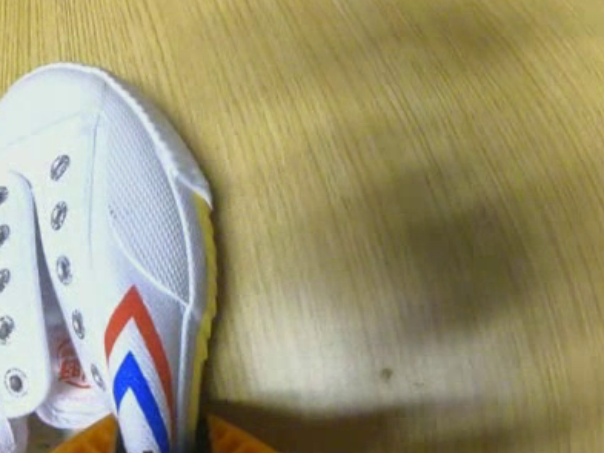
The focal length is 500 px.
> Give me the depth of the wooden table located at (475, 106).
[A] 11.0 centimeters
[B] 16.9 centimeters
B
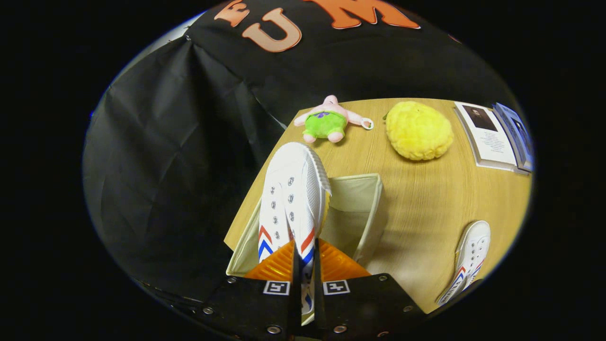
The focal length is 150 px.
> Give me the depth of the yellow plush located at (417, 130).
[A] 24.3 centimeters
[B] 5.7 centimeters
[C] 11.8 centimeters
A
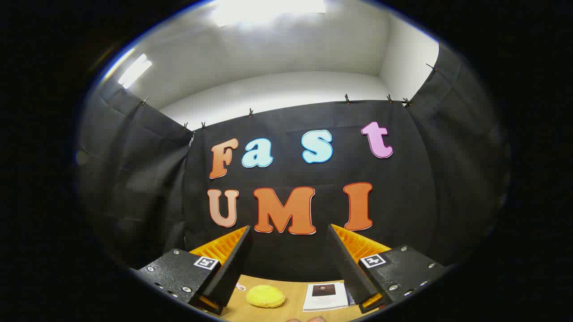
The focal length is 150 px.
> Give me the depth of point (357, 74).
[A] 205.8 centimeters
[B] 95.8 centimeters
A
